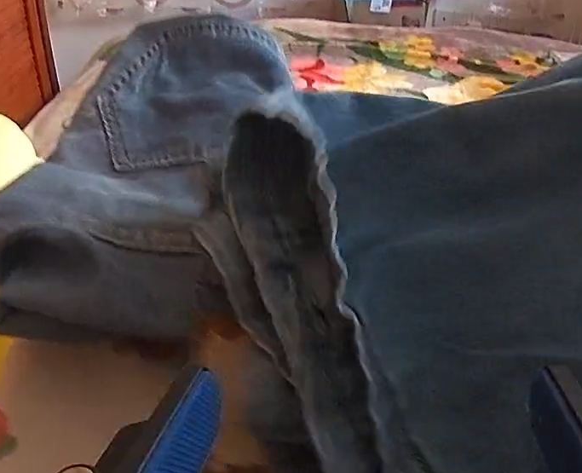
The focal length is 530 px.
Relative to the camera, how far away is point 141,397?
0.725 feet

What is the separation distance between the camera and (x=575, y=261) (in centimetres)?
13.9

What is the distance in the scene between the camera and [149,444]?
84 millimetres

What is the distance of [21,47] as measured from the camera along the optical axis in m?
0.964

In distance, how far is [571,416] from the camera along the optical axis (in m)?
0.080

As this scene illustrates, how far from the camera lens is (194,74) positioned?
340mm

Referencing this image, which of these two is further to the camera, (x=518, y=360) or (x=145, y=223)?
(x=145, y=223)

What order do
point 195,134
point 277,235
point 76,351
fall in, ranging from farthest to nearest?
point 195,134
point 76,351
point 277,235

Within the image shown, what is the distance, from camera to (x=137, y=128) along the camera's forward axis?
1.014 feet

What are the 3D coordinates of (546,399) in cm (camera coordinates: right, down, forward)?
(4.8, 3.2, 9.0)

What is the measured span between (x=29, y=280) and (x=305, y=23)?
127.5 centimetres

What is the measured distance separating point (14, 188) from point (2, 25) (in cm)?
87.7

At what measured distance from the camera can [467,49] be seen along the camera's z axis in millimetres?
1236

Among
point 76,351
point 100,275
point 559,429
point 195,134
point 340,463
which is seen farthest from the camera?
point 195,134

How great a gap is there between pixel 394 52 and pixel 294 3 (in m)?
0.805

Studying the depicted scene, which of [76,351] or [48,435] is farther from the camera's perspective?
[76,351]

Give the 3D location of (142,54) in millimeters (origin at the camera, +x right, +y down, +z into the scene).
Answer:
(-107, -126, 347)

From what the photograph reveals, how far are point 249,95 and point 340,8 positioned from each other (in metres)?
1.628

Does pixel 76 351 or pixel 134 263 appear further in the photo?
pixel 76 351

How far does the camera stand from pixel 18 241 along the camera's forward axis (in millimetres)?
208

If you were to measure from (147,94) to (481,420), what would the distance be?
0.285m

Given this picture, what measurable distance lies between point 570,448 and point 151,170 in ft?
0.802

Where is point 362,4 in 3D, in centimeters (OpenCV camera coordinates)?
(22.3, -79.4, 167.5)
